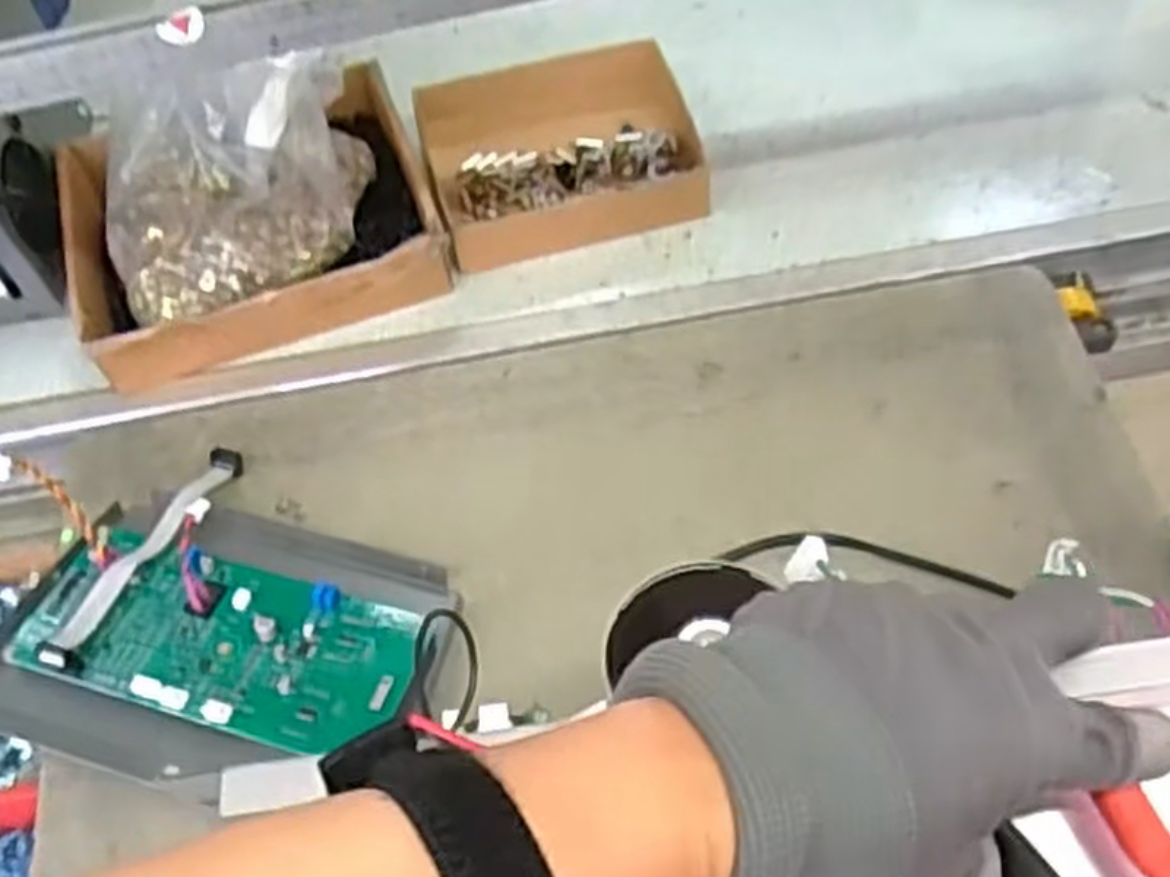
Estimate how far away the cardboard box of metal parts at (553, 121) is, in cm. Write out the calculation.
Opposite edges: (432, 184), (693, 121)
Actual span ≈ 17.9 cm
Span in pixels = √((693 - 432)² + (184 - 121)²) = 268 px
Focal length ≈ 1130 px
Distance = focal length × actual span / span in pixels = 1130 × 17.9 / 268 = 75.5 cm
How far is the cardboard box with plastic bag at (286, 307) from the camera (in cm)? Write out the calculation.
Opposite edges: (67, 293), (427, 177)
Actual span ≈ 22.9 cm
Span in pixels = √((427 - 67)² + (293 - 177)²) = 378 px
Distance = focal length × actual span / span in pixels = 1130 × 22.9 / 378 = 68.5 cm
